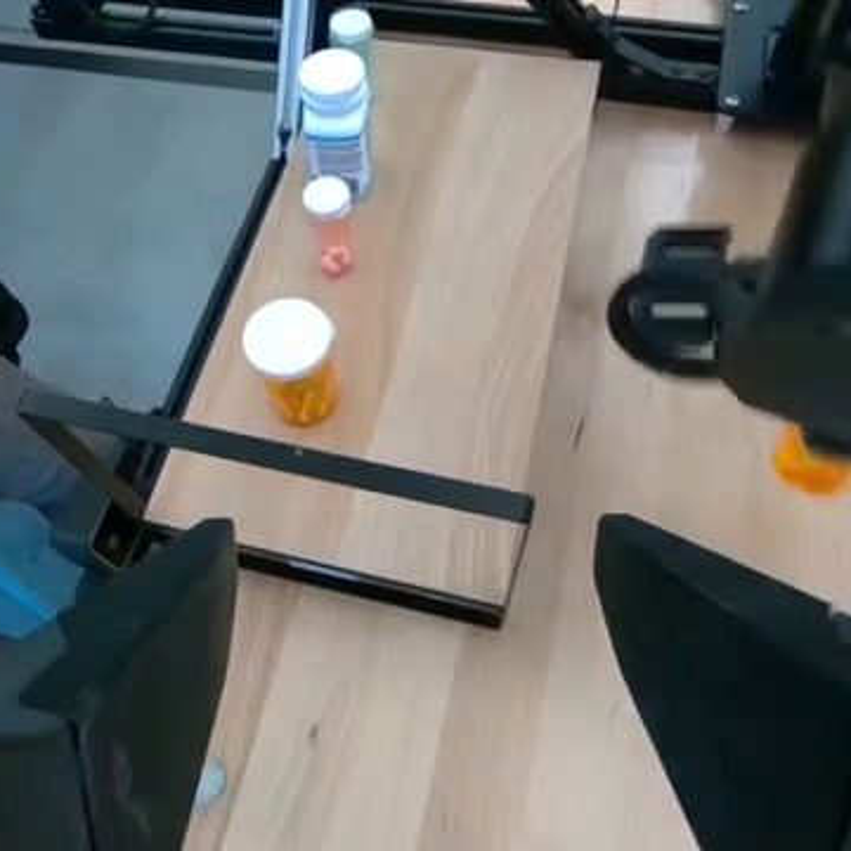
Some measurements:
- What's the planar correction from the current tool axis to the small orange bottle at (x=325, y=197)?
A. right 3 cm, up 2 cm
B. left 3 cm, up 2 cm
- B.
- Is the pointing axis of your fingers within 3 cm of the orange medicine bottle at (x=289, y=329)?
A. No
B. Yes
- A.
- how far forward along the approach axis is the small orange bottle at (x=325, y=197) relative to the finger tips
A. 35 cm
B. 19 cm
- A.
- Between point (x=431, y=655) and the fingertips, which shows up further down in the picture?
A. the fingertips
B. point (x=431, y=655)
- B.
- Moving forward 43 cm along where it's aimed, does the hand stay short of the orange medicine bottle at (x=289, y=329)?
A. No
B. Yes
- A.
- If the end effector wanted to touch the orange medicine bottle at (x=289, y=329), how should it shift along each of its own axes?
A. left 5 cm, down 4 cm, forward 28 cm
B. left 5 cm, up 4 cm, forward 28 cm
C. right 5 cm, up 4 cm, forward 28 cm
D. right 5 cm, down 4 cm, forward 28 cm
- A.
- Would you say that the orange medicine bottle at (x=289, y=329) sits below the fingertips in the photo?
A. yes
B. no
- B.
